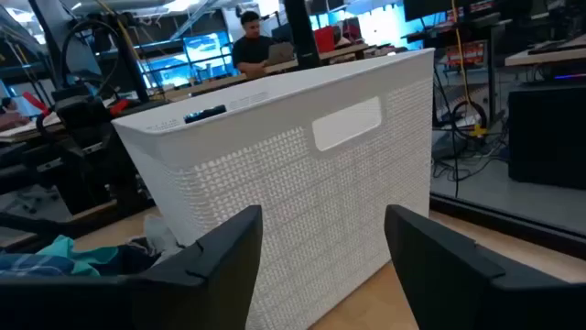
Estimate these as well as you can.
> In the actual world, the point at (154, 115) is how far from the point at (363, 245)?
around 385 millimeters
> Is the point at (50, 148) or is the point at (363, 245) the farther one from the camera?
the point at (50, 148)
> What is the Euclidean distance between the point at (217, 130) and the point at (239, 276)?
around 115 millimeters
